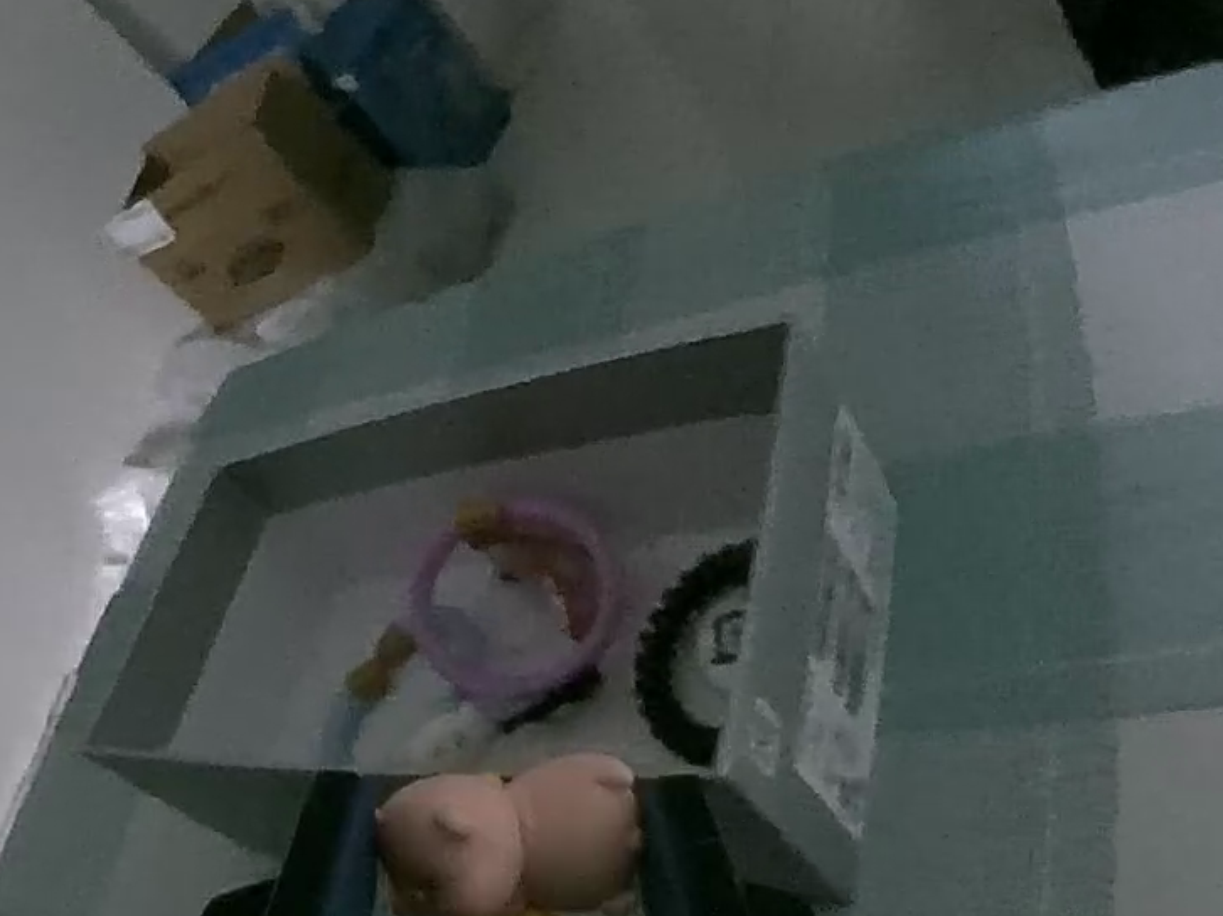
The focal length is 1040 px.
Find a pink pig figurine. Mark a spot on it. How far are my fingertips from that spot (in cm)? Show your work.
Where the fingertips would meet: pixel (520, 822), depth ~ 12.9 cm
Pink pig figurine: pixel (507, 844), depth ~ 11.3 cm
Ahead = object depth - fingertip depth = 11.3 - 12.9 = -1.6 cm
Right of the fingertips ~ -0.2 cm
Down from the fingertips ~ -0.2 cm
Distance = sqrt(ahead**2 + right**2 + down**2) = sqrt((-1.6)**2 + (-0.2)**2 + (-0.2)**2) = 1.6 cm
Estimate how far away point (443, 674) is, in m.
0.270
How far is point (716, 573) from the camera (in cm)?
23.6
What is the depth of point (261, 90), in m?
1.097
